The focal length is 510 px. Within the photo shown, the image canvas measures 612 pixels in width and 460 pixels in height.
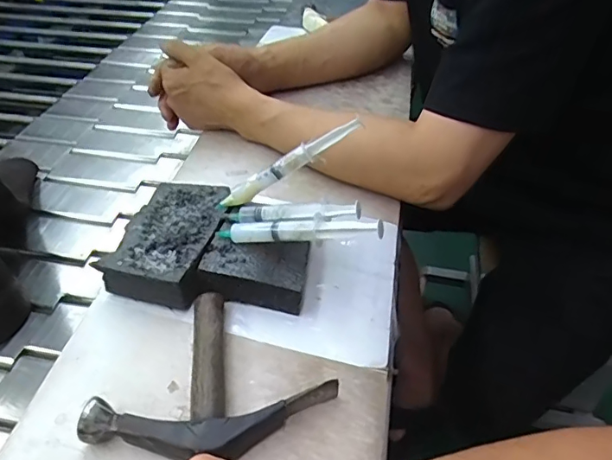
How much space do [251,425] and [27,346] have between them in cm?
25.2

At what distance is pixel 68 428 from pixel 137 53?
775mm

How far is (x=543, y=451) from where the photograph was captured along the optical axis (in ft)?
1.029

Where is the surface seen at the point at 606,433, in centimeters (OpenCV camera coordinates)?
(19.5, 13.2, 33.0)

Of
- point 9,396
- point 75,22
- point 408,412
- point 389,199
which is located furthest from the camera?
point 75,22

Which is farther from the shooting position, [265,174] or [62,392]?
[265,174]

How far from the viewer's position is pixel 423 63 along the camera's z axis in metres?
0.821

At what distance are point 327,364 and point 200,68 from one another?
14.75 inches

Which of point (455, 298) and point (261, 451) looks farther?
point (455, 298)

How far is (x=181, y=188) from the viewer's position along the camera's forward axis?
49.5 cm

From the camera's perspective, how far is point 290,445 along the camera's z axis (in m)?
0.344

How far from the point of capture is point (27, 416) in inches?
14.07

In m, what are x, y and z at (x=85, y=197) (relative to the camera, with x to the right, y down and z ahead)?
(-0.272, -0.040, 0.625)

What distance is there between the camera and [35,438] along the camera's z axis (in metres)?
0.345

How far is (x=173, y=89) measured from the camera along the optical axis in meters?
0.600

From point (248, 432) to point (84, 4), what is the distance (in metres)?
1.192

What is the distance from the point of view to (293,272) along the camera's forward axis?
420 mm

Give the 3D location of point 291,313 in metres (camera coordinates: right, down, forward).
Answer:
(-0.012, 0.069, 0.423)

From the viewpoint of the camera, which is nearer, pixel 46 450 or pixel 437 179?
pixel 46 450

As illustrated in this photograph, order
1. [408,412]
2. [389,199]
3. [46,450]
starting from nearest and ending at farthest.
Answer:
[46,450] < [389,199] < [408,412]

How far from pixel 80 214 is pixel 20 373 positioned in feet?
0.705

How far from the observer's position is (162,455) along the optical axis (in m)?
0.336

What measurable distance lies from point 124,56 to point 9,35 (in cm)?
30.7
